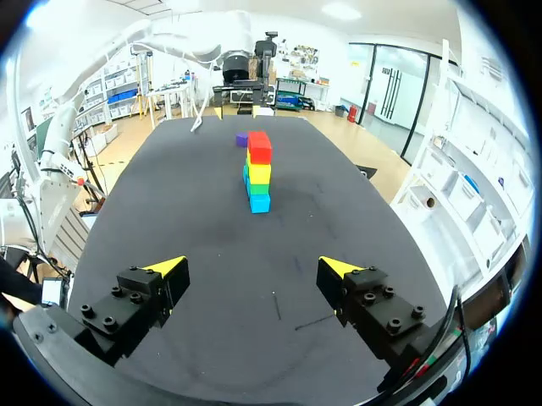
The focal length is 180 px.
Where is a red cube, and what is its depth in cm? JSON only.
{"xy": [260, 148], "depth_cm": 25.6}
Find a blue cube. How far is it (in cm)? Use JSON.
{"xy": [260, 202], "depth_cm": 30.5}
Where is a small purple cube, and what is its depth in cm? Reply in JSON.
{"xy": [241, 137], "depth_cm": 49.5}
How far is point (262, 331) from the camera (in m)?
0.169
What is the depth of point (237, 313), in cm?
18.6
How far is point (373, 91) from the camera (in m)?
3.066
